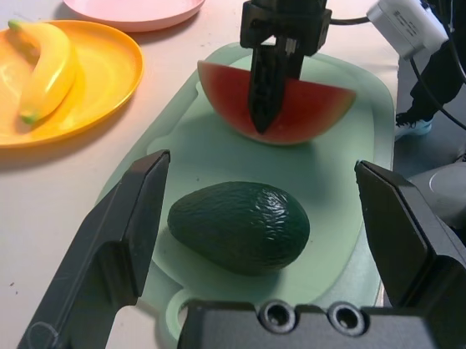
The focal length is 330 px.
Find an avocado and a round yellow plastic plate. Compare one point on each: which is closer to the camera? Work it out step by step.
Avocado: pixel (249, 227), depth ~ 18.6 cm
Round yellow plastic plate: pixel (110, 54), depth ~ 38.3 cm
Comparison: 18.6 < 38.3
Answer: avocado
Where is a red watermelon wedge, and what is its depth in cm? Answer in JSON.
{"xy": [312, 106], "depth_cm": 25.7}
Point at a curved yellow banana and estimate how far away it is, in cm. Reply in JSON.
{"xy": [47, 88], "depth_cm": 31.1}
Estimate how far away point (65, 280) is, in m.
0.07
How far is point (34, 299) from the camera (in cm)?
21.9
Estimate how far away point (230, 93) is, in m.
0.28
